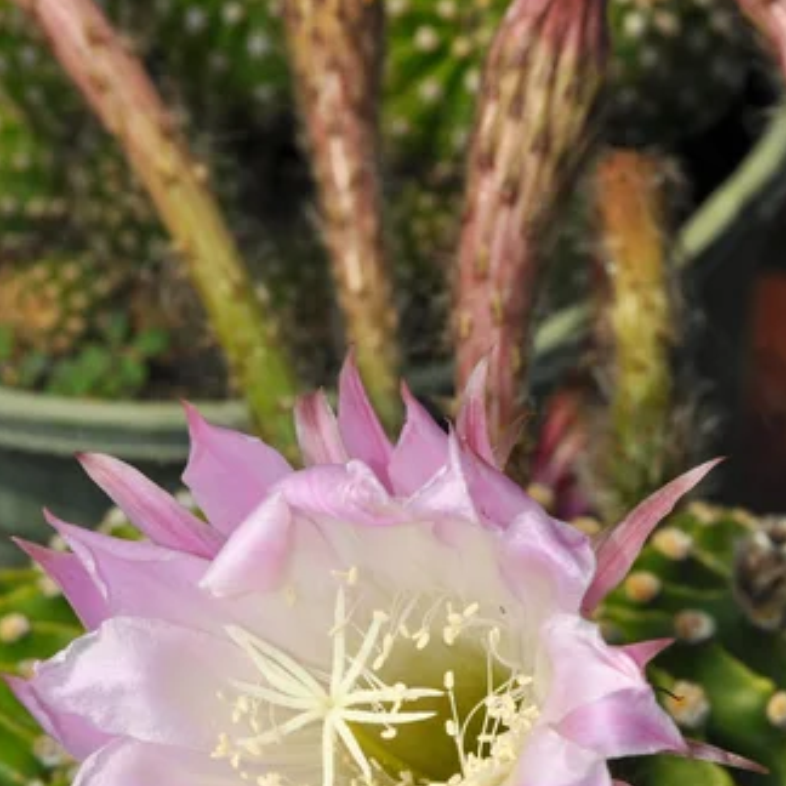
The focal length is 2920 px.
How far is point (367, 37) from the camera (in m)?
0.524
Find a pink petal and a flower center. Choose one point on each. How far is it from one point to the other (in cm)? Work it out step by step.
Pink petal: at (141, 682), depth ≈ 38.8 cm
Flower center: at (382, 716), depth ≈ 40.3 cm
Gap in the image plane ≈ 3.2 cm
Depth gap = 40.3 - 38.8 = 1.5 cm
Distance = sqrt(gap in the image plane^2 + depth gap^2) = sqrt(3.2^2 + 1.5^2) = 3.5 cm
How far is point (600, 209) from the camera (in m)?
0.570
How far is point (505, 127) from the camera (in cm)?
48.1
